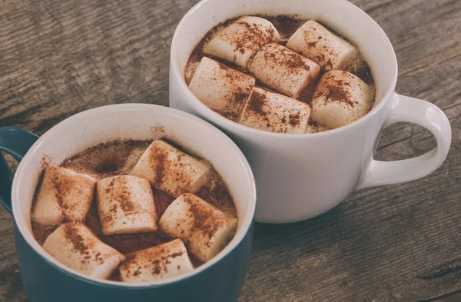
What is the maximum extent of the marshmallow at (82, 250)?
28 mm.
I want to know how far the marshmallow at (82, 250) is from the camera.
380 mm.
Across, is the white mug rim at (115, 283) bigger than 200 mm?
No.
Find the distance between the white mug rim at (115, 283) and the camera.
362 mm.
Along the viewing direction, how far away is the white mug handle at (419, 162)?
452 mm.
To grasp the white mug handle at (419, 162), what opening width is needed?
31 mm.
